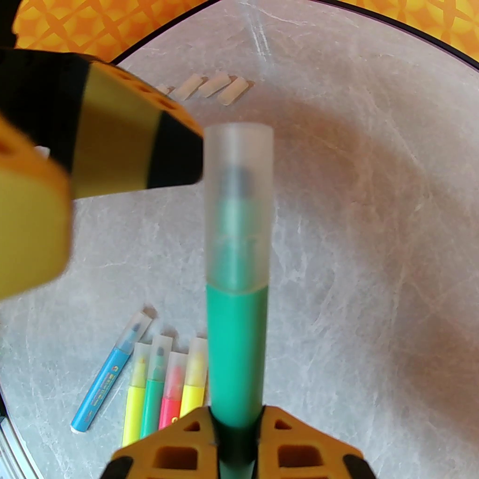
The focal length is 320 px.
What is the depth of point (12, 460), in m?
0.233
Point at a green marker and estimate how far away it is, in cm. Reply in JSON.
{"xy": [237, 150], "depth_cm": 6.6}
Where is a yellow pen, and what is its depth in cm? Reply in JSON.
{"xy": [196, 373], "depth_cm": 20.9}
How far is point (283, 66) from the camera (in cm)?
30.9
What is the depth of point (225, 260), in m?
0.071
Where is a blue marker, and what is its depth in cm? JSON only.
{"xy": [140, 322], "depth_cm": 24.0}
